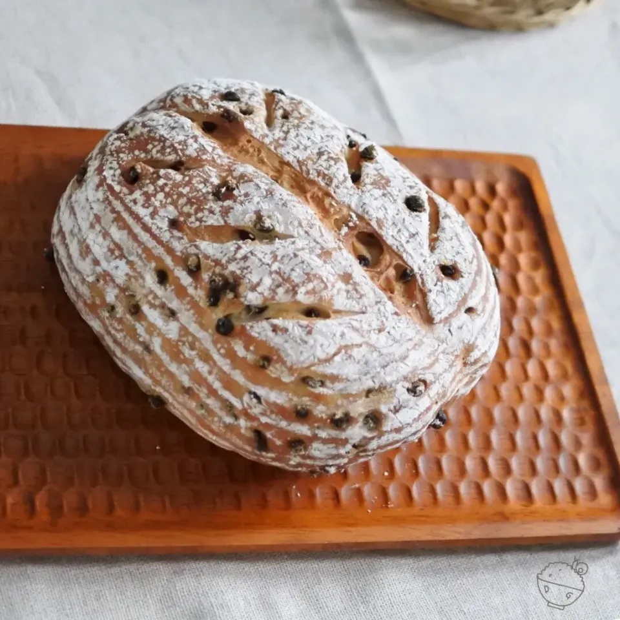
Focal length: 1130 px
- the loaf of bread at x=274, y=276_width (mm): 140
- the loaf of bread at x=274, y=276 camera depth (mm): 458
